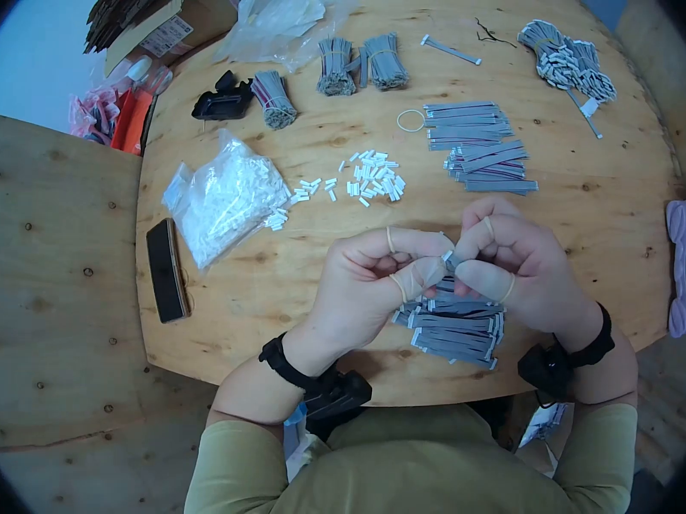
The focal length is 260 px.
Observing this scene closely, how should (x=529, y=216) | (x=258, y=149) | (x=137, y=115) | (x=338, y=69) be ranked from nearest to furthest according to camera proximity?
(x=529, y=216), (x=338, y=69), (x=258, y=149), (x=137, y=115)

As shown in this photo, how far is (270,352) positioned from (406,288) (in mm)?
131

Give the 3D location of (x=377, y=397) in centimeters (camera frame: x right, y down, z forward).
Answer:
(4.1, 16.7, 27.9)

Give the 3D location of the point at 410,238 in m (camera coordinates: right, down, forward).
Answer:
(0.044, -0.012, 0.167)

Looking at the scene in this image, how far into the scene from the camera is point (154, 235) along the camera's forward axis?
365 mm

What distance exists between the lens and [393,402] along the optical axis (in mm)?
273

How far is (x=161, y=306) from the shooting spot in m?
0.350

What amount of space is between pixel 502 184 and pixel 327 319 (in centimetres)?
22.5

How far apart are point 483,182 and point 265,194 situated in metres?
0.245

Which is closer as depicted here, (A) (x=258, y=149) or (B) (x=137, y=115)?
(A) (x=258, y=149)

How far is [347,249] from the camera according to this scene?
0.181 metres

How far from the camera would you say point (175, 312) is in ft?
1.109

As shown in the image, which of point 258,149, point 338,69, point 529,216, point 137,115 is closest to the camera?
point 529,216

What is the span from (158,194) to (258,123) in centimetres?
23.4

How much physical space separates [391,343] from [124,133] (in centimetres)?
75.8

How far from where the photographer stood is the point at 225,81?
1.108ft

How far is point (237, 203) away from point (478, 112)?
11.96 inches

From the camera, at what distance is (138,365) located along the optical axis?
37.6cm

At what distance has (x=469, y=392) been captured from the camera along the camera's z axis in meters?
0.250

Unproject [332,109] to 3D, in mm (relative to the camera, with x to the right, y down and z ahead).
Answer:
(-13, -188, 300)

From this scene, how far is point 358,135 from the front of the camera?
0.952 feet

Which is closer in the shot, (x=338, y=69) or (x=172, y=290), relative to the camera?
(x=338, y=69)

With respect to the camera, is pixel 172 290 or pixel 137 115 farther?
pixel 137 115
